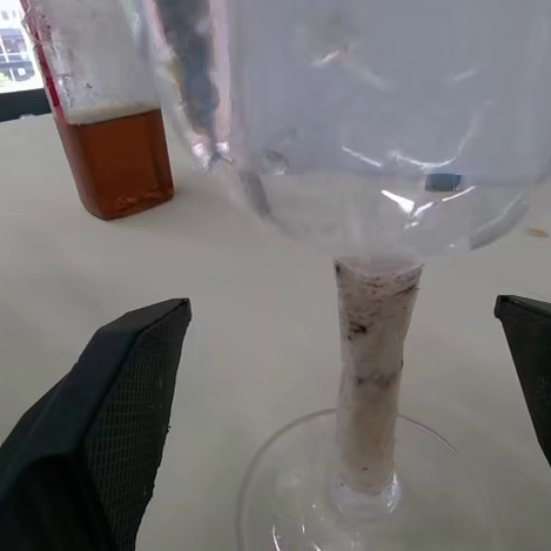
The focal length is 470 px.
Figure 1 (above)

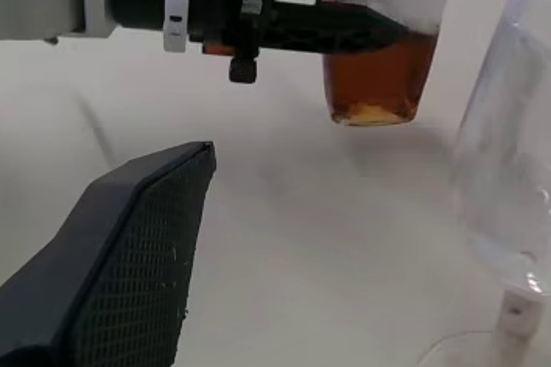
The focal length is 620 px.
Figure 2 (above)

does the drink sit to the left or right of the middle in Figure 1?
left
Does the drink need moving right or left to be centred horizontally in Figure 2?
left
